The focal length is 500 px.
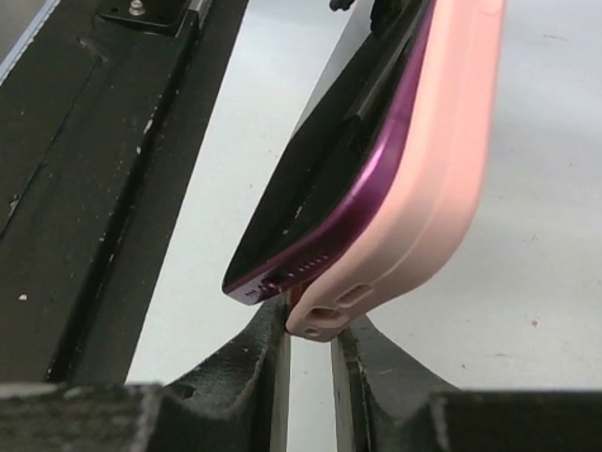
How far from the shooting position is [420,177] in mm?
67

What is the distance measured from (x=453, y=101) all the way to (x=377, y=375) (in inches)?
1.78

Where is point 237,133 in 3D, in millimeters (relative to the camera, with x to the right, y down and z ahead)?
(-49, -71, 389)

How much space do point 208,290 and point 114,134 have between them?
145 mm

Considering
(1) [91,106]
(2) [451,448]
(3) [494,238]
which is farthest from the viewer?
(1) [91,106]

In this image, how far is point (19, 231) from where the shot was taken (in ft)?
1.036

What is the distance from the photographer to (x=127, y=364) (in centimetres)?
28.2

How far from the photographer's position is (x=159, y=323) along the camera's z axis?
0.975 feet

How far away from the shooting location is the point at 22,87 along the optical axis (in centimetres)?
38.4

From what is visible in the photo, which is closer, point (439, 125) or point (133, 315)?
point (439, 125)

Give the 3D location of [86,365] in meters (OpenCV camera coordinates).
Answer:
(-0.120, 0.079, 0.278)

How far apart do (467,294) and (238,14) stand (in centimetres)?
33.8

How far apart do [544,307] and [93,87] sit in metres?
0.370

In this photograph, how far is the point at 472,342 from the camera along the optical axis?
308 mm

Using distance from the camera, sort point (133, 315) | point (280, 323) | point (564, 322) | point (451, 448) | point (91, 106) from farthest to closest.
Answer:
point (91, 106) → point (564, 322) → point (133, 315) → point (280, 323) → point (451, 448)

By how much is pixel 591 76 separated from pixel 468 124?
1.655ft

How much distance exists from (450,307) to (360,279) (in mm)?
259

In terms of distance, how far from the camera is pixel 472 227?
0.359 m

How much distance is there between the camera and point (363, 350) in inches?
3.76

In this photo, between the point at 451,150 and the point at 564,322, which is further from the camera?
the point at 564,322

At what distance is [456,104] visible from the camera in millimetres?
69

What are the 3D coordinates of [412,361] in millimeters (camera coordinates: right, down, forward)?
(21, 25, 91)

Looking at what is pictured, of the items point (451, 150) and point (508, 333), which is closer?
point (451, 150)
